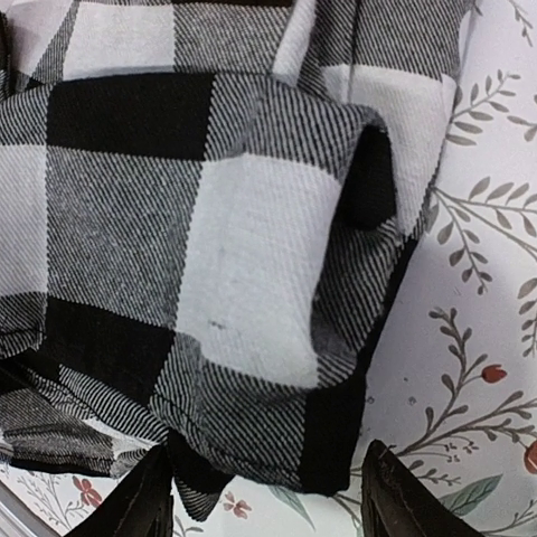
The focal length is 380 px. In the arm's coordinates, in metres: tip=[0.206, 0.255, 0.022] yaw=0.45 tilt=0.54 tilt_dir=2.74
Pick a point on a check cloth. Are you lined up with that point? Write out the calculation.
Check cloth: at (159, 243)
Going straight down, the gripper lands at: (283, 439)
Offset right in the image: about -0.017 m
Offset up in the image: about 0.058 m
Image right, in the arm's axes = (cos(yaw), sin(yaw)) = (cos(0.45), sin(0.45)) = (0.900, 0.435)
Image up, in the arm's axes = (-sin(yaw), cos(yaw)) = (-0.435, 0.900)
Move = offset right * image right + offset up * image up = -0.017 * (0.900, 0.435) + 0.058 * (-0.435, 0.900) = (-0.041, 0.045) m
Target = tip + move = (0.206, 0.255) + (-0.041, 0.045) = (0.165, 0.300) m
Distance to move = sqrt((-0.041)^2 + 0.045^2) = 0.061 m
Lined up (within 0.02 m)? 0.061 >= 0.02, so no
